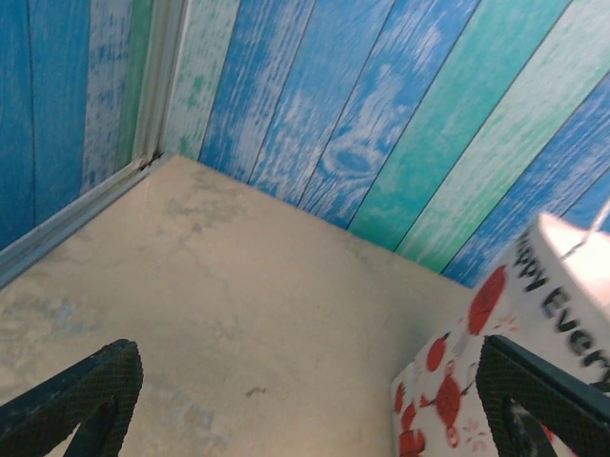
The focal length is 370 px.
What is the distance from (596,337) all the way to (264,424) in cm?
27.5

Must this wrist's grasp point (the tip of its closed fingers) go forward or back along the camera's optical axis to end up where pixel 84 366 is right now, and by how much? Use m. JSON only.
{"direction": "back", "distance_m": 0.019}

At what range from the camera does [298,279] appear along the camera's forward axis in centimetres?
50.9

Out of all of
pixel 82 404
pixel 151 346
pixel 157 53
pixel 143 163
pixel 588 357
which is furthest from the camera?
pixel 143 163

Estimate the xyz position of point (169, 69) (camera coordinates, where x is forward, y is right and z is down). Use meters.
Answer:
(0.554, -0.206, -0.240)

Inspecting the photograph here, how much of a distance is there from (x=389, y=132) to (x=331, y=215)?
173 mm

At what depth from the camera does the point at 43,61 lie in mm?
357

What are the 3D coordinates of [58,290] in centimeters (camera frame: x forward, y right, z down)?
(36.5, -24.6, 6.1)

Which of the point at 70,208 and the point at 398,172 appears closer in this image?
the point at 70,208

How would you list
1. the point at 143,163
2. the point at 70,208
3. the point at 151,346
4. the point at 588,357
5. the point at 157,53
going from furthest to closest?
the point at 143,163 → the point at 157,53 → the point at 70,208 → the point at 151,346 → the point at 588,357

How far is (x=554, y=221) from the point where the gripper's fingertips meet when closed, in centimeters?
26.7

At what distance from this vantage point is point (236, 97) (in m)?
0.58

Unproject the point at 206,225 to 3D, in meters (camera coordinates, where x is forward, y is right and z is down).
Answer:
(0.520, -0.140, -0.005)

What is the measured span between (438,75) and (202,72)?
0.35 m

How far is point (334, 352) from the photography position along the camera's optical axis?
0.44 metres

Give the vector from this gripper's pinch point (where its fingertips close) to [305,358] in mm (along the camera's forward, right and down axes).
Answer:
(321, -2, 112)

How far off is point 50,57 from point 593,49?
2.042ft

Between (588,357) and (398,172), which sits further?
(398,172)

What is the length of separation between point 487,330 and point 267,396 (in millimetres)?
216

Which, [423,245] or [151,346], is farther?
[423,245]

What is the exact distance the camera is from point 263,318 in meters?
0.44

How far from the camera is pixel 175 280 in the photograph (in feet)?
1.41

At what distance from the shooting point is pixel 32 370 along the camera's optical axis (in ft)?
1.00

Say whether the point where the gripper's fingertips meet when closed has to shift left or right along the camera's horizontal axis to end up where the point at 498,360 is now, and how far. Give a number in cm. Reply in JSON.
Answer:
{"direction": "right", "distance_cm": 4.4}

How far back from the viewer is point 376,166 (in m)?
0.59

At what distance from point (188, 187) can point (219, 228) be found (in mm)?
95

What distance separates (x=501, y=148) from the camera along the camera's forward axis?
0.54 metres
